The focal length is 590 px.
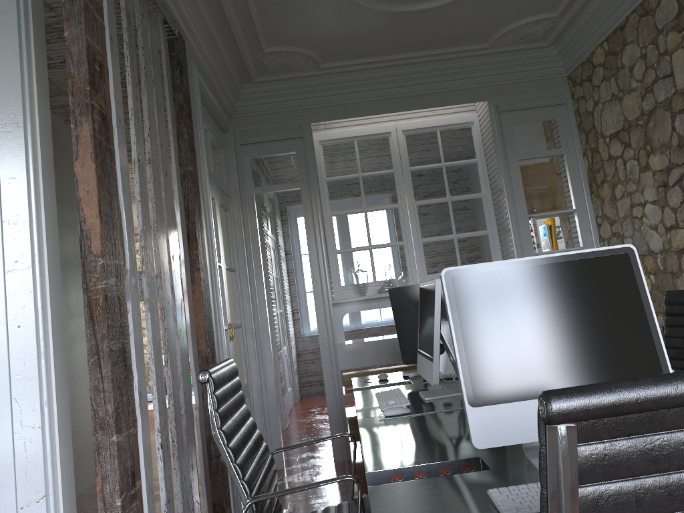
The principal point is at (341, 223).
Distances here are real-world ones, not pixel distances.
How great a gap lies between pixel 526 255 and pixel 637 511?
161 inches

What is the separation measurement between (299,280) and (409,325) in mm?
5532

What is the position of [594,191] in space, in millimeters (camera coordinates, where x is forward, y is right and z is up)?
(4680, 1995, 254)

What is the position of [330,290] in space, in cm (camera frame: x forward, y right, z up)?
(466, -9, -53)

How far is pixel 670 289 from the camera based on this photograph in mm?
3793

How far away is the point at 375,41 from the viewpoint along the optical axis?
4265mm

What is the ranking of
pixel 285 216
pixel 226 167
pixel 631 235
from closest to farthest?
pixel 631 235 < pixel 226 167 < pixel 285 216

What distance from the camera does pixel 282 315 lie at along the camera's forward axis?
746cm

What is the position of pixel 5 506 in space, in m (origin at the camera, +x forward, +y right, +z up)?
(1.96, -1.12, -0.94)

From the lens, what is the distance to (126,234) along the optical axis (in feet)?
7.12

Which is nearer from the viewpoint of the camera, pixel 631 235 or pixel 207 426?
pixel 207 426

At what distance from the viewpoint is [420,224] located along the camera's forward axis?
16.7 feet

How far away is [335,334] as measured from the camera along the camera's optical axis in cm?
462

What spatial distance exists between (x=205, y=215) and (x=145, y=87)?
92cm

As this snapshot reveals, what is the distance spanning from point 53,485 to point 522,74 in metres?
4.30

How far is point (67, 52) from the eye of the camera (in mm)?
1889

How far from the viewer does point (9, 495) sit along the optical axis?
1966mm

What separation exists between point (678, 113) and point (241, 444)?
10.2 feet

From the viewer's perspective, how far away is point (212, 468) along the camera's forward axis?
2.94 metres

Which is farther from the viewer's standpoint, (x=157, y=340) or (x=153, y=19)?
(x=153, y=19)

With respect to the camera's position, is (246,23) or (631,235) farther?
(631,235)

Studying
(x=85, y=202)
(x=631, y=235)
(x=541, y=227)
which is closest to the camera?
(x=85, y=202)

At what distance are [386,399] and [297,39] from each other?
2601mm
